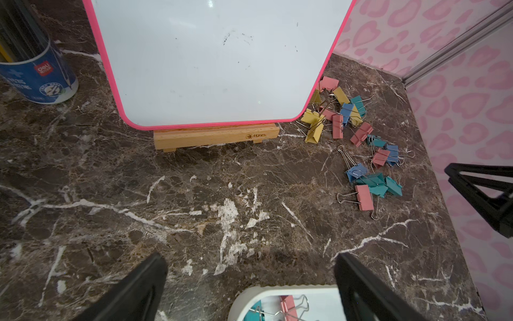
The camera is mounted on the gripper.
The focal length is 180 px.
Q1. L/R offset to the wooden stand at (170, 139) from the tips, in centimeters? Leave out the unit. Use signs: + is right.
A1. -10.5

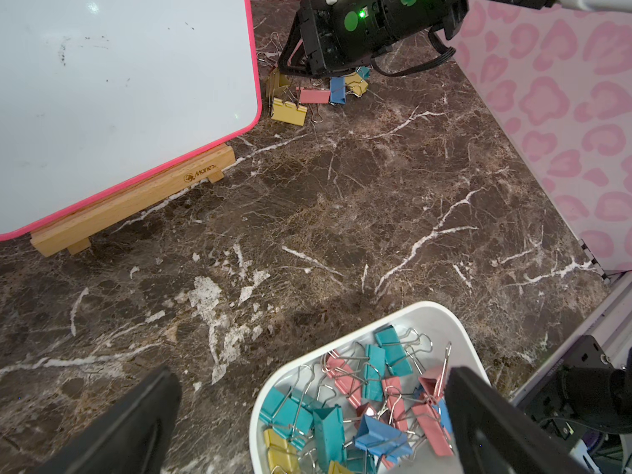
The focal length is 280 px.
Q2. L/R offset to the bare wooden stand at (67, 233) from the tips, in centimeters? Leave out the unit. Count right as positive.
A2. -21.0

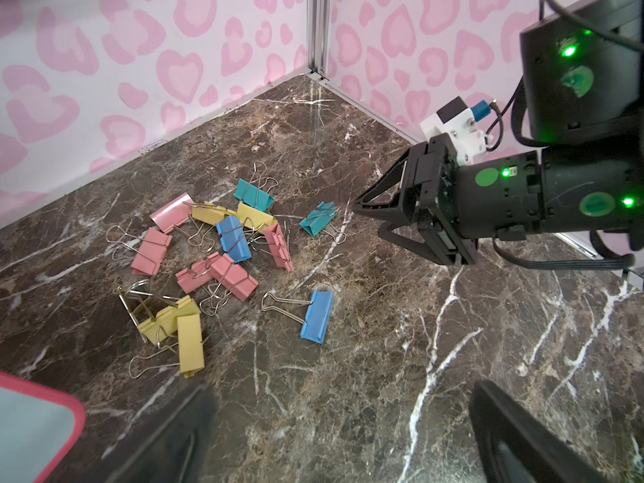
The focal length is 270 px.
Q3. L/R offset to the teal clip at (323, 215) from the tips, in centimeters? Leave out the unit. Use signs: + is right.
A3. -2.6

